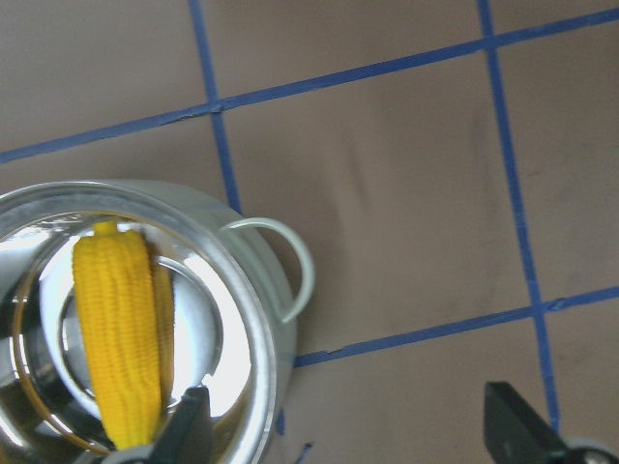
What's the camera's distance to pixel (270, 139)?
[A] 391mm
[B] 611mm
Answer: A
From the camera, how far is pixel (387, 241)?
[A] 396mm
[B] 211mm
Answer: A
What depth would a depth sensor at the camera report for pixel (561, 144)?
[A] 690mm
[B] 388mm
Answer: B
I want to know how far pixel (270, 139) is from pixel (259, 302).
[A] 121mm
[B] 175mm
Answer: B
